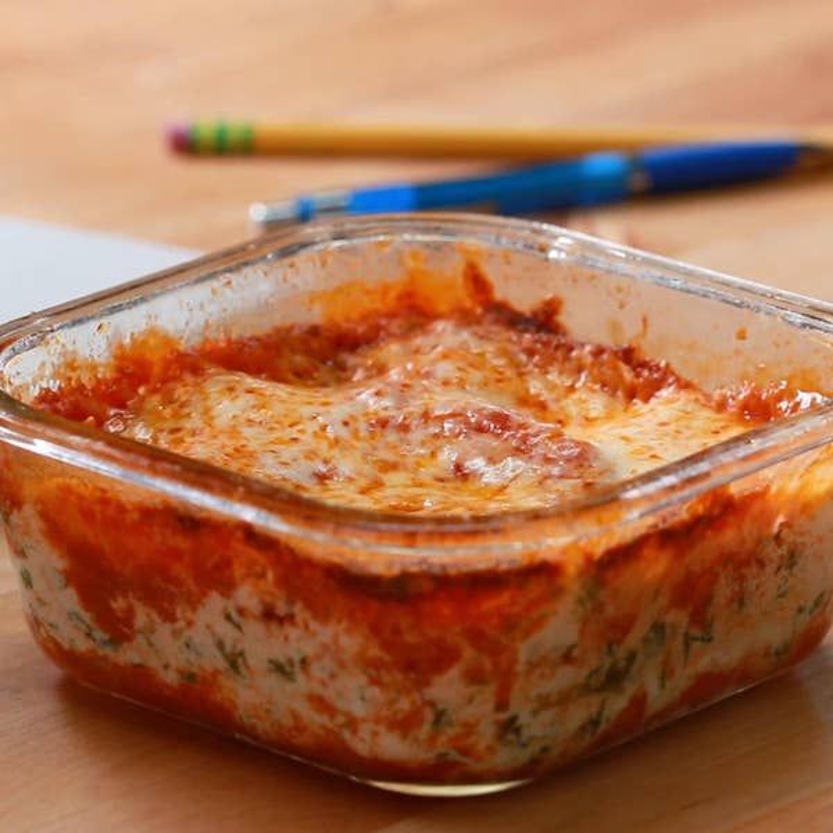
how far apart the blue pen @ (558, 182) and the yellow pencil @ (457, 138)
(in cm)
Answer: 3.8 cm
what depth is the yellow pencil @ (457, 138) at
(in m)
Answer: 0.695 m
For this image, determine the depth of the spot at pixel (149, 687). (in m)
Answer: 0.464 m
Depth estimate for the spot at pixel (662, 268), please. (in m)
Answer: 0.506 m
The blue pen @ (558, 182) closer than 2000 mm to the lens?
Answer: yes
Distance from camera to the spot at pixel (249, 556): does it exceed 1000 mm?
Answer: no
